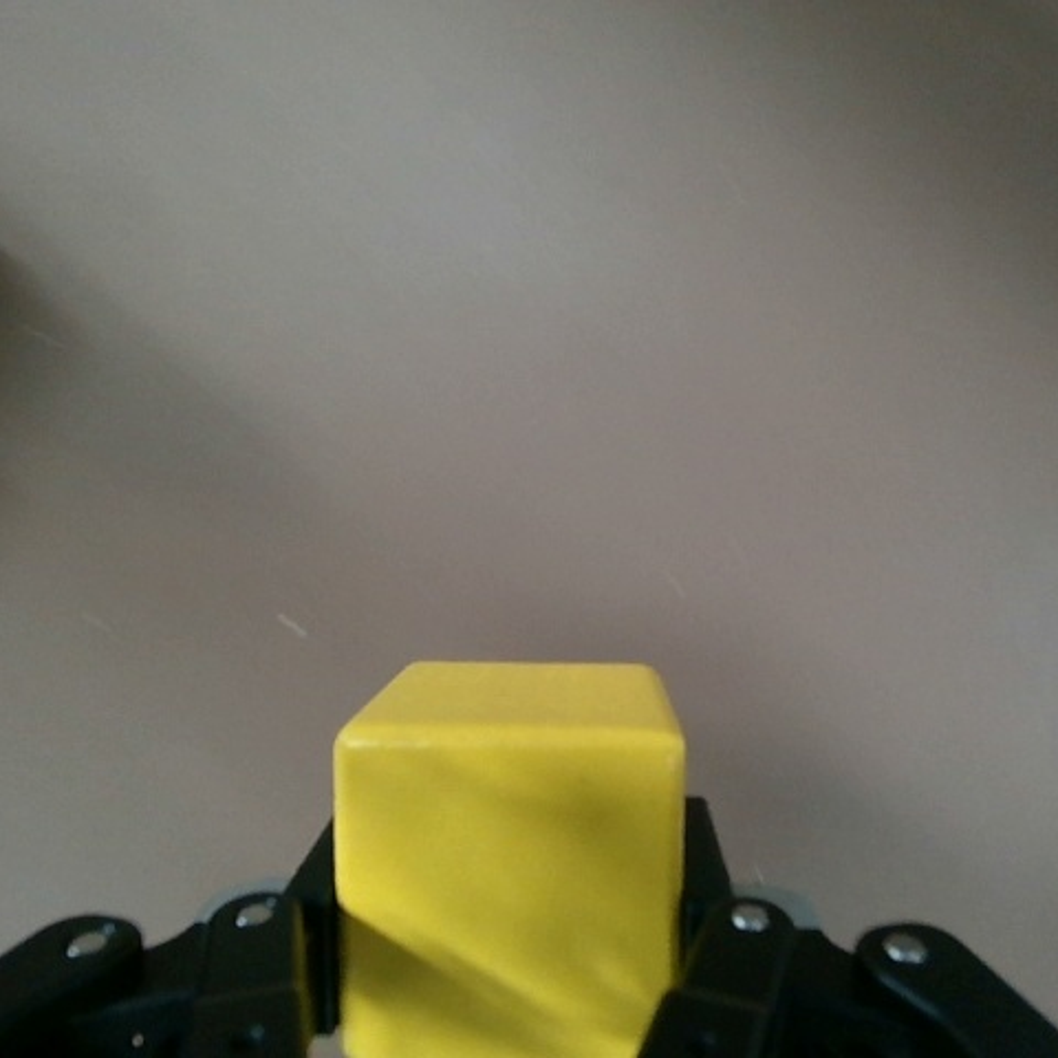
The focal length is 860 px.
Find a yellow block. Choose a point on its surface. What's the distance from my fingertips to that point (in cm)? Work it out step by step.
Where the fingertips would meet: pixel (531, 843), depth ≈ 16.4 cm
Yellow block: pixel (510, 794), depth ≈ 12.2 cm
Ahead = object depth - fingertip depth = 12.2 - 16.4 = -4.2 cm
Right of the fingertips ≈ 0.0 cm
Down from the fingertips ≈ -2.2 cm
Total distance = √(ahead² + right² + down²) = √((-4.2)² + 0.0² + (-2.2)²) = 4.7 cm
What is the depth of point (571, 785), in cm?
12.2
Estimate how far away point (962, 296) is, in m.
0.40
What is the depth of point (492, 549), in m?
0.42
